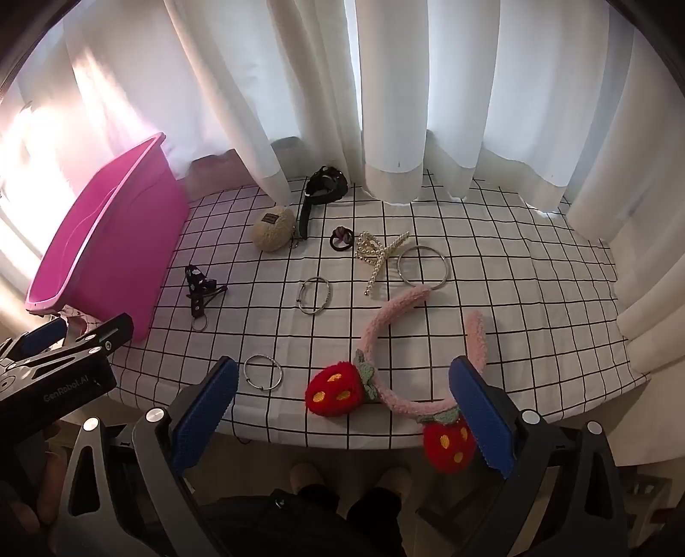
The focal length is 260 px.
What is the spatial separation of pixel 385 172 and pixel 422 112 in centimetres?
10.6

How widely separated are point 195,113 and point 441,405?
0.58 m

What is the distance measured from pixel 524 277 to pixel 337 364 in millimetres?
293

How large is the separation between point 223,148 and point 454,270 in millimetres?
459

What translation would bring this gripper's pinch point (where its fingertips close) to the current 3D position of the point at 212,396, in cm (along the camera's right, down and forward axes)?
(-5.2, 0.4, -4.2)

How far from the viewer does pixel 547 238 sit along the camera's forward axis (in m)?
0.35

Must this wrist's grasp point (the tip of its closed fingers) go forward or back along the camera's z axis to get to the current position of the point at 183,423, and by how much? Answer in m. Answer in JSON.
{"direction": "back", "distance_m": 0.062}

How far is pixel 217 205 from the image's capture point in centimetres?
46.5

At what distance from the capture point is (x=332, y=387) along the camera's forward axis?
25.3 cm

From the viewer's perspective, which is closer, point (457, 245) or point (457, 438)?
point (457, 438)

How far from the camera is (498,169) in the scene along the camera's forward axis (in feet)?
1.27

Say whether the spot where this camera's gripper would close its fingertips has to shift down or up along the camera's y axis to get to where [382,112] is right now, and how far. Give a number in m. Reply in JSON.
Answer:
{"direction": "up", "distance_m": 0.259}

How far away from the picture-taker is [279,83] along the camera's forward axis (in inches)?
12.19

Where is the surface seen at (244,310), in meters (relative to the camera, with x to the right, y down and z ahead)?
(-0.136, 0.026, 0.342)

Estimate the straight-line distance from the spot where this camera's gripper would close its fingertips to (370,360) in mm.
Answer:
144

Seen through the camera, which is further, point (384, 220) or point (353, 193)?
point (353, 193)

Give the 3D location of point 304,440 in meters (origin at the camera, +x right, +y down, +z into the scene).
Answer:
(-0.045, 0.167, 0.261)

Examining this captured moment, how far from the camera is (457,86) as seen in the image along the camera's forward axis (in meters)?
0.26

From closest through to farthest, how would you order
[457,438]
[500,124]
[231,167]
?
[457,438] → [500,124] → [231,167]

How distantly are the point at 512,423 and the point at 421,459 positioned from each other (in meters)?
1.00

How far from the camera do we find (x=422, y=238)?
1.225 ft

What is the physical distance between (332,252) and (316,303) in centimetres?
8.3

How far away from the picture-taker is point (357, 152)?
0.39 m

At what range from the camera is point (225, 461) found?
875mm

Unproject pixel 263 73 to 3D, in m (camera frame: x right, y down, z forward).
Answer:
(-0.128, -0.345, 0.295)

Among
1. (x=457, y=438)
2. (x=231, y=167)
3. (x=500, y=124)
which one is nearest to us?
(x=457, y=438)
